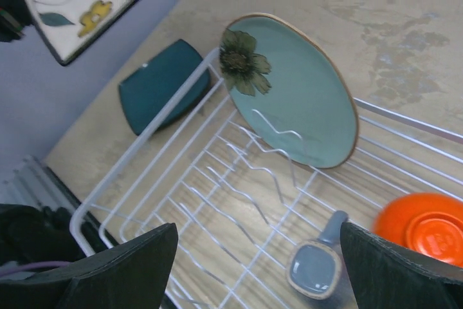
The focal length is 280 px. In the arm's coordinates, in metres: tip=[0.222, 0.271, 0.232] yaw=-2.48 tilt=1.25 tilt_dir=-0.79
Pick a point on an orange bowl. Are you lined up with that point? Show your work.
Orange bowl: pixel (427, 221)
Going straight down, the gripper lands at: (299, 256)
Error right in the picture ≈ 0.110 m
Error up in the picture ≈ 0.026 m
Picture right, in the arm's axes = (cos(yaw), sin(yaw)) = (cos(-2.48), sin(-2.48)) = (-0.789, -0.614)
Picture up, in the arm's axes = (-sin(yaw), cos(yaw)) = (0.614, -0.789)
Move = error right * picture right + error up * picture up = 0.110 * (-0.789, -0.614) + 0.026 * (0.614, -0.789) = (-0.071, -0.088) m
New position = tip + move = (0.222, 0.271) + (-0.071, -0.088) = (0.151, 0.183) m
Distance to move = sqrt((-0.071)^2 + (-0.088)^2) = 0.113 m
Lined up (within 0.02 m)? 0.113 >= 0.02, so no
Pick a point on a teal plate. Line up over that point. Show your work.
Teal plate: pixel (285, 83)
Going straight down, the gripper lands at: (299, 256)
Error right in the picture ≈ 0.002 m
Error up in the picture ≈ 0.183 m
Picture right, in the arm's axes = (cos(yaw), sin(yaw)) = (cos(-2.48), sin(-2.48)) = (-0.789, -0.614)
Picture up, in the arm's axes = (-sin(yaw), cos(yaw)) = (0.614, -0.789)
Move = error right * picture right + error up * picture up = 0.002 * (-0.789, -0.614) + 0.183 * (0.614, -0.789) = (0.111, -0.146) m
New position = tip + move = (0.222, 0.271) + (0.111, -0.146) = (0.333, 0.125) m
Distance to move = sqrt(0.111^2 + (-0.146)^2) = 0.183 m
Lined up to begin with (within 0.02 m)? 0.183 >= 0.02, so no
